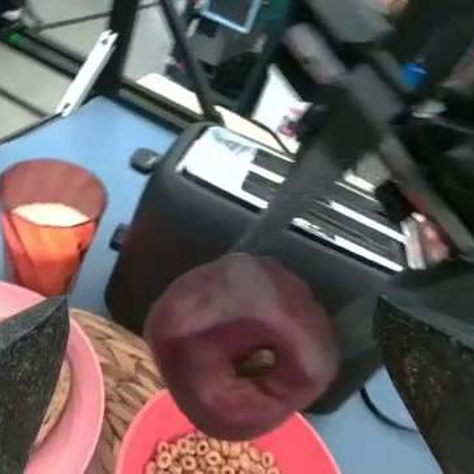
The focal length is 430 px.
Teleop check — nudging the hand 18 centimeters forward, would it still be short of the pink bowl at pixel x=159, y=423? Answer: No.
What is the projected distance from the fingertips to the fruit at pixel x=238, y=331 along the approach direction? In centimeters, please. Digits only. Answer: 1.6
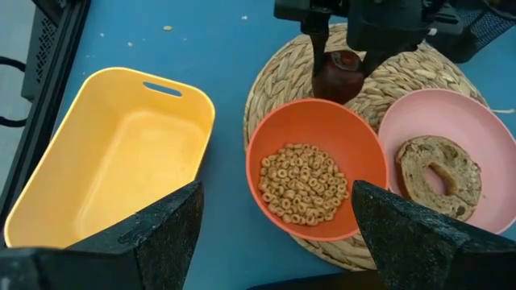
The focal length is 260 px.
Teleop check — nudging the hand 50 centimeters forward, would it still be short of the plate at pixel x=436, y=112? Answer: No.
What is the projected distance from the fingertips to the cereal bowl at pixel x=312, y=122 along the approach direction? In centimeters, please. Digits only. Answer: 20.8
